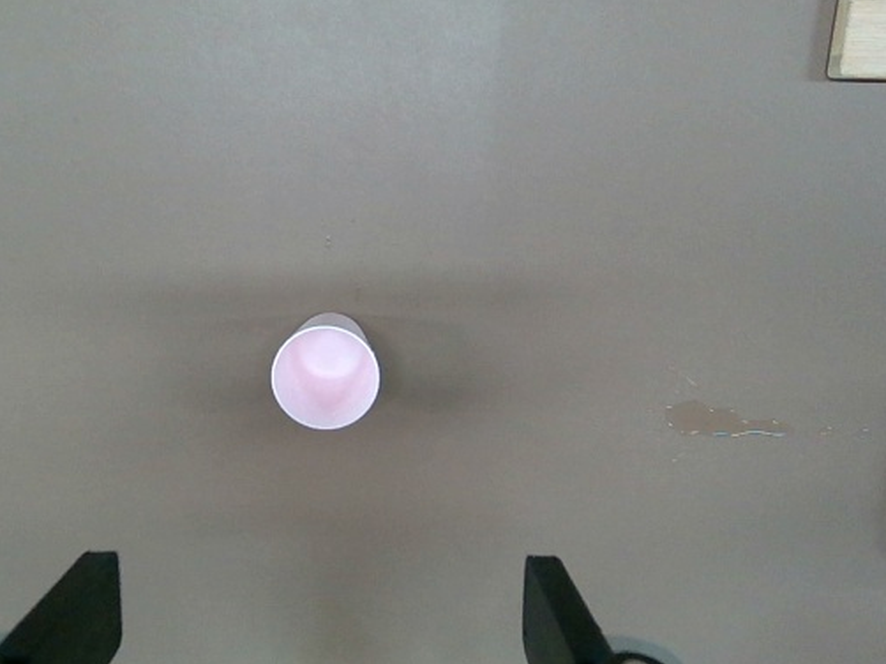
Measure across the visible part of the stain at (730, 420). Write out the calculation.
Physical span ≈ 11.0 cm
Edge pixels: (665, 415), (788, 425)
Apparent span = √((788 - 665)² + (425 - 415)²) = 123 px
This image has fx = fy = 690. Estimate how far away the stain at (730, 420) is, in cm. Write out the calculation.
Distance = focal length × physical span / apparent span = 690 × 11.0 / 123 = 61.7 cm
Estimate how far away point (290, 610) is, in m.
0.628
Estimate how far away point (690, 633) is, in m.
0.641
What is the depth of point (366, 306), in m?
0.555
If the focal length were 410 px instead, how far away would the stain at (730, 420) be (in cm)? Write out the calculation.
Distance = focal length × physical span / apparent span = 410 × 11.0 / 123 = 36.7 cm
